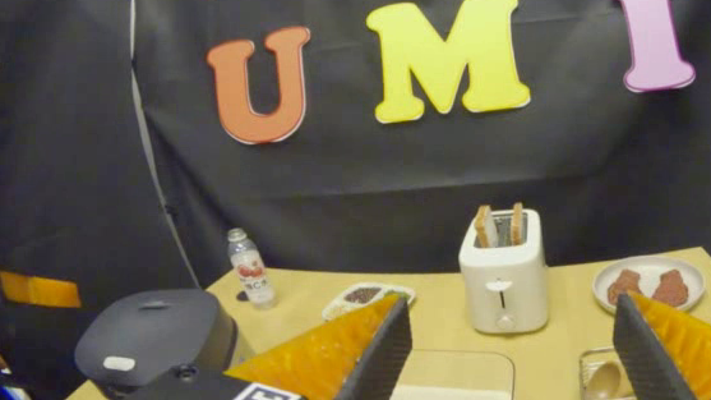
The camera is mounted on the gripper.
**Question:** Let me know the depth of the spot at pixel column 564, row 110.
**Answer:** 30.5 in

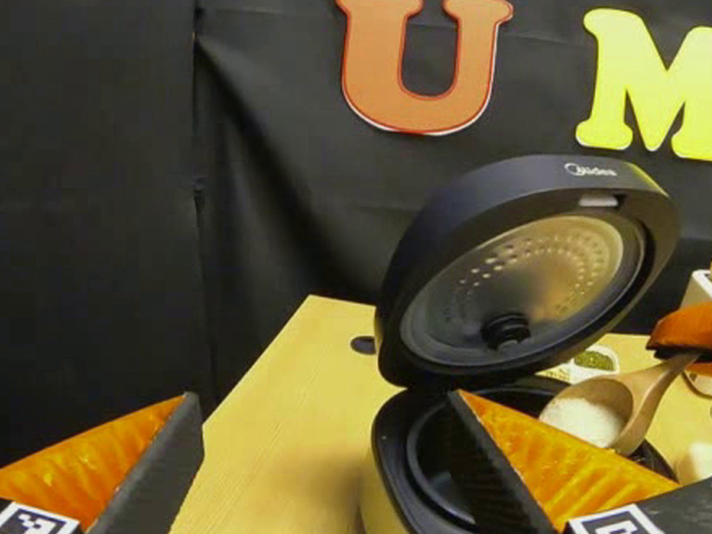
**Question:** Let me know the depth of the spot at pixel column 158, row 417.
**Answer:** 5.4 in

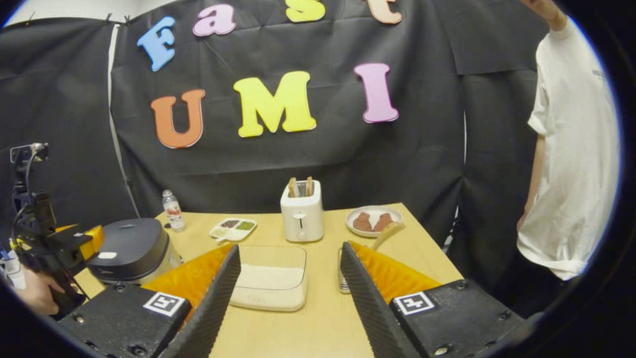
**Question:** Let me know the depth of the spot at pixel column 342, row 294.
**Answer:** 17.6 in

